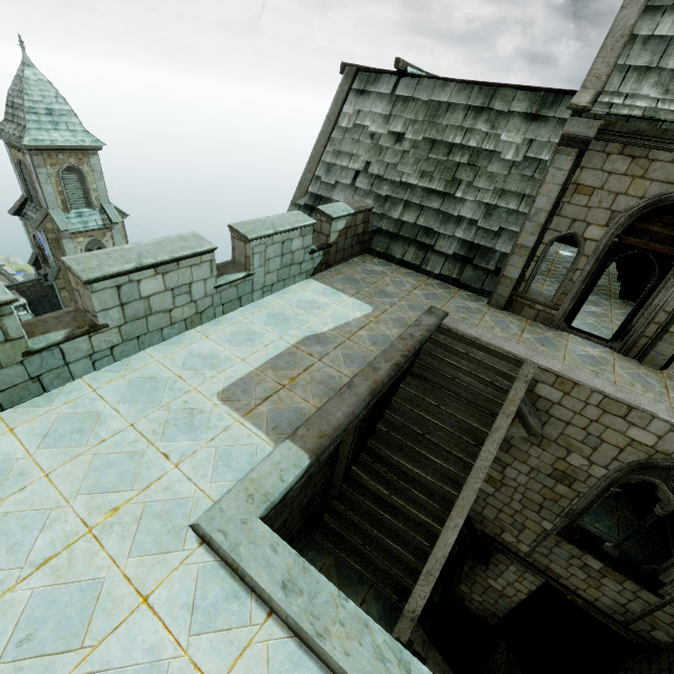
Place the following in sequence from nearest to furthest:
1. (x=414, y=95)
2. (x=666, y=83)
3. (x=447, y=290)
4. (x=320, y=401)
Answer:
(x=320, y=401)
(x=666, y=83)
(x=447, y=290)
(x=414, y=95)

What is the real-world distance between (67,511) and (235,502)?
1.88 m

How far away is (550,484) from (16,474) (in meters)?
10.9

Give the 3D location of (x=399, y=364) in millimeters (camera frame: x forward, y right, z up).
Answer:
(6941, 1291, -575)

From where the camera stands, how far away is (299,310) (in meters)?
8.33

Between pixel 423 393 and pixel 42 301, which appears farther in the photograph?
pixel 42 301

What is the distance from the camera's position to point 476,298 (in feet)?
34.0

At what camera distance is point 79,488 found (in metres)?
4.14

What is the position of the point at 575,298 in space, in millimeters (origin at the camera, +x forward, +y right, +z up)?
(8797, 6227, 1003)

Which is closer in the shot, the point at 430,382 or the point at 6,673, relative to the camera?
the point at 6,673

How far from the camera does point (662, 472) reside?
24.5ft

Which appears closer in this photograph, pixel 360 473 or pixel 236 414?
pixel 236 414

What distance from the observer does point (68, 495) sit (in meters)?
4.05

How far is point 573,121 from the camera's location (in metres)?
7.23

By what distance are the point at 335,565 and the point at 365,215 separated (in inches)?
384

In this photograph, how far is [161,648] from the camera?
10.1 ft

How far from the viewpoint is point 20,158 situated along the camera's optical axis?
27.1 meters

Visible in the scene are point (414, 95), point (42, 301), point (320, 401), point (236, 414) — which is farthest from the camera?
point (42, 301)

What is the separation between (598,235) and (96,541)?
10.9m

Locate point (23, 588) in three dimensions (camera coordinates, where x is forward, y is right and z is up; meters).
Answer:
(3.29, -3.06, -2.45)

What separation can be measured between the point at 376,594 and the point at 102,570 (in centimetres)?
544

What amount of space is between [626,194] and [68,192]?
37.4 meters

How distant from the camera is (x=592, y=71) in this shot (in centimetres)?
741
